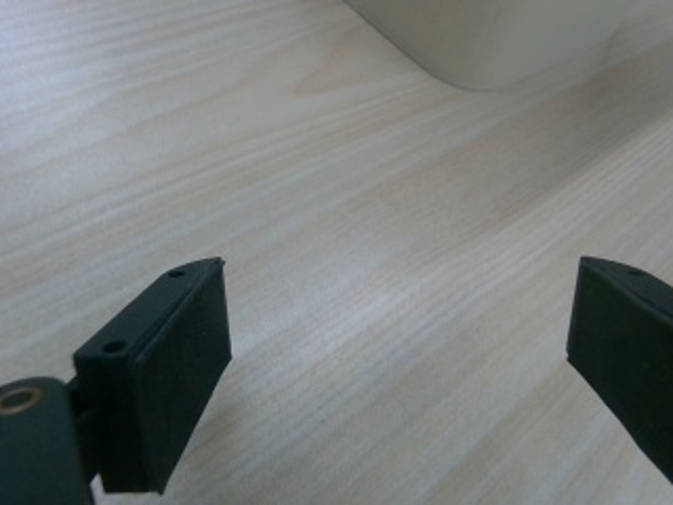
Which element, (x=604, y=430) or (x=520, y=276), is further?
(x=520, y=276)

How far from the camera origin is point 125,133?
157mm

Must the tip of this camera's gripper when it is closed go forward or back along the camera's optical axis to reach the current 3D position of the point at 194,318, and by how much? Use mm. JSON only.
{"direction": "back", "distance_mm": 29}

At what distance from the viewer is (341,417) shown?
0.117 meters

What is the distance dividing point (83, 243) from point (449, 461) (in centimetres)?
11.7

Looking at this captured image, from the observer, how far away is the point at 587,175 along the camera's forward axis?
17.9 cm

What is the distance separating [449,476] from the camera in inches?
4.43

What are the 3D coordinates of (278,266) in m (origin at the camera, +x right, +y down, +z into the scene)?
(-0.017, 0.004, 0.138)

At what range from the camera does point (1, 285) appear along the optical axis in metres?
0.124

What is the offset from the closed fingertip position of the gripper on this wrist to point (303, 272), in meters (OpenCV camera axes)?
(-0.027, -0.002, 0.025)

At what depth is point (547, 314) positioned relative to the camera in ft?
0.465

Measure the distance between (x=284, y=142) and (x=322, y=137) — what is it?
0.014 meters

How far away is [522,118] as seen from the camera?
0.193 meters

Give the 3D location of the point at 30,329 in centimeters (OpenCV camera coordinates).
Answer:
(-7.7, 1.9, 11.9)

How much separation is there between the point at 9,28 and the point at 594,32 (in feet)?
0.835

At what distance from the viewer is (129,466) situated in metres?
0.069

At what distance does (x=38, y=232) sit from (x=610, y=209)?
19.5cm

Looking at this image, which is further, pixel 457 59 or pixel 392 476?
pixel 457 59

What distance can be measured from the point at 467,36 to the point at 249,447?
16.6 cm

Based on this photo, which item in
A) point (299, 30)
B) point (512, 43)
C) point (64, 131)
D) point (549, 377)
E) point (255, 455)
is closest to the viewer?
point (255, 455)

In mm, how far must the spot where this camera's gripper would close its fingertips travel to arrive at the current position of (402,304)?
26

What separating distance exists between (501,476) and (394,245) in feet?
0.238

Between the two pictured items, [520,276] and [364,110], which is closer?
[520,276]

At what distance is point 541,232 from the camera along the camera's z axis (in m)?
0.159

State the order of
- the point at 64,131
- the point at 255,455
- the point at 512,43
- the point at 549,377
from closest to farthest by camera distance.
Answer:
the point at 255,455 → the point at 549,377 → the point at 64,131 → the point at 512,43

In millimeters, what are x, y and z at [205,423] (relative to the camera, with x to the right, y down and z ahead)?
(-32, 42, 112)

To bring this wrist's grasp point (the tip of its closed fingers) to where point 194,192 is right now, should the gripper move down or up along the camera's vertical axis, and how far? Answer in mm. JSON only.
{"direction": "up", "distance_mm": 27}
